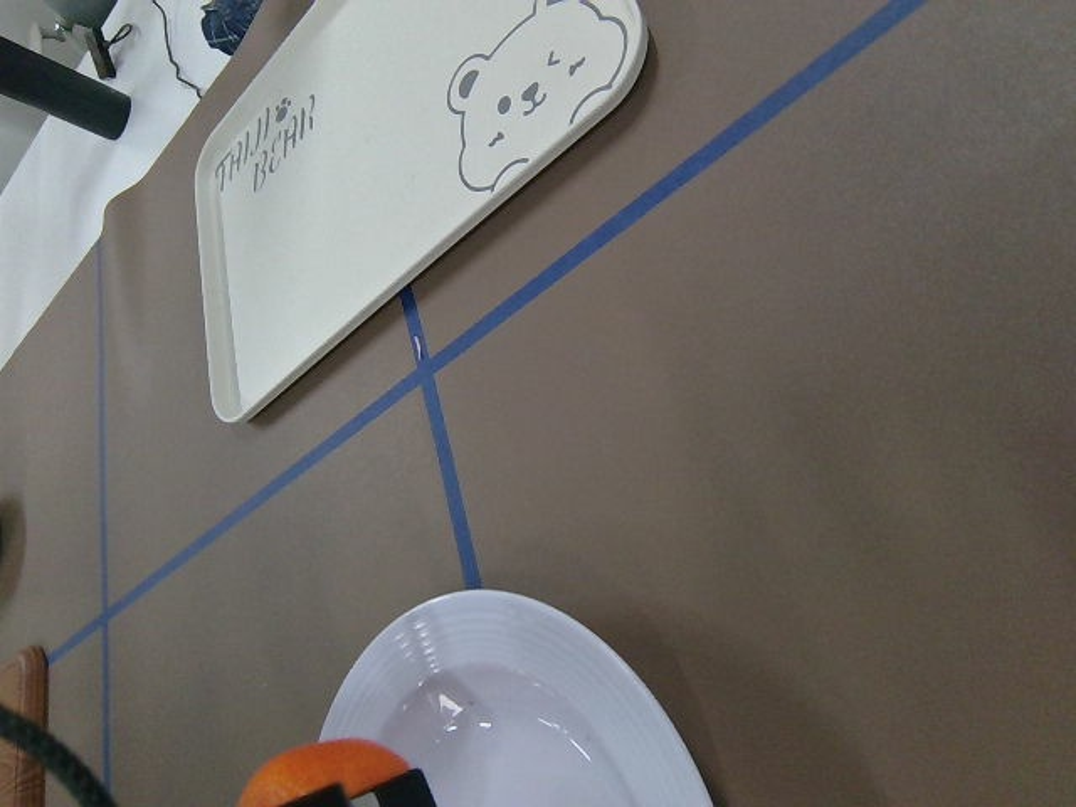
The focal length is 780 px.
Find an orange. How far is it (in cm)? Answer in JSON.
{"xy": [357, 764], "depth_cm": 29.2}
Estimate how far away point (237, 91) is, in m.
0.642
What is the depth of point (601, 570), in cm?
32.7
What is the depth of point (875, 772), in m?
0.246
